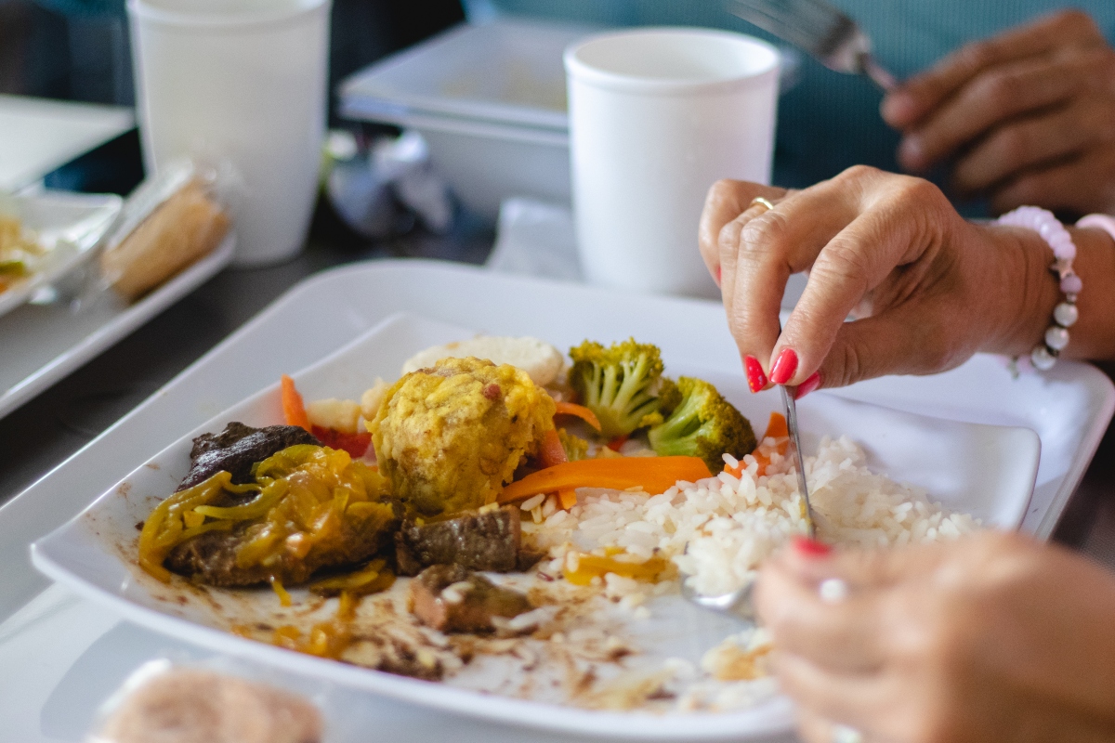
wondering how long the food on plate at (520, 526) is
about 21.9 centimetres
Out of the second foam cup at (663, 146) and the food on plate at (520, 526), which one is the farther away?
the second foam cup
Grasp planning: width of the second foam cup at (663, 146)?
about 7.4 centimetres
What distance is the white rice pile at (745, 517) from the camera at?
about 39.7 centimetres
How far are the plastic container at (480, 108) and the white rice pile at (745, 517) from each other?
about 26.0 centimetres
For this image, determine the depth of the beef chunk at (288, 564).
about 38.0 centimetres
